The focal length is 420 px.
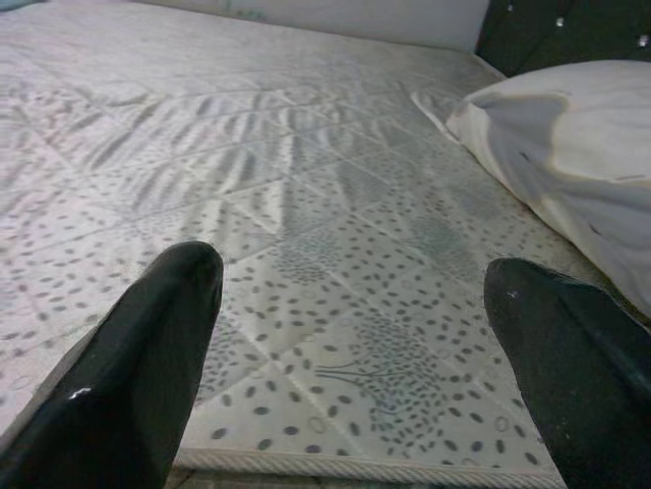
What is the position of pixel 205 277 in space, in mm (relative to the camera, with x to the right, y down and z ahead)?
(-27, 7, 90)

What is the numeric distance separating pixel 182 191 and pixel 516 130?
421 mm

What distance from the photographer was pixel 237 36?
105.9 cm

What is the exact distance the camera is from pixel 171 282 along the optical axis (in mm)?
76

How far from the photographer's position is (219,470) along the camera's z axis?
225 millimetres

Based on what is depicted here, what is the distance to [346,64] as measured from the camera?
986mm

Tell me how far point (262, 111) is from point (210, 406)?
511 mm

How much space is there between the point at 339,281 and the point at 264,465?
16.4cm

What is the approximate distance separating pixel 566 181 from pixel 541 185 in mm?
37

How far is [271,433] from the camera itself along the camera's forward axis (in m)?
0.242

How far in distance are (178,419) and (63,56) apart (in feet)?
2.853

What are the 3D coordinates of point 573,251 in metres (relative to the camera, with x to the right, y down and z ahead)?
(0.275, 0.009, 0.468)

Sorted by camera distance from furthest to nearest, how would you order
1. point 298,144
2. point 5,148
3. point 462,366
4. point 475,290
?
point 298,144 → point 5,148 → point 475,290 → point 462,366

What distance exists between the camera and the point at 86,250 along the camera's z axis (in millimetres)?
342

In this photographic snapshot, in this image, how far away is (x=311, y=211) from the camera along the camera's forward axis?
444 mm

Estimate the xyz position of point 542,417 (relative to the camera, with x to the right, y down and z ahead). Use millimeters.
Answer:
(40, 33, 78)

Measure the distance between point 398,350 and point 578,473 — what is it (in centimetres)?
24.1

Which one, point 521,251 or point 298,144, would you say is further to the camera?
point 298,144

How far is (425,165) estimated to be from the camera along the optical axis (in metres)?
0.592

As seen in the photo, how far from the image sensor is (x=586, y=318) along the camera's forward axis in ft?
0.224

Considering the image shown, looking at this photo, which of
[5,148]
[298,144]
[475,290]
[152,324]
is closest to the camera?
[152,324]

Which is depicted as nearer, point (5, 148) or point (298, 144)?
point (5, 148)
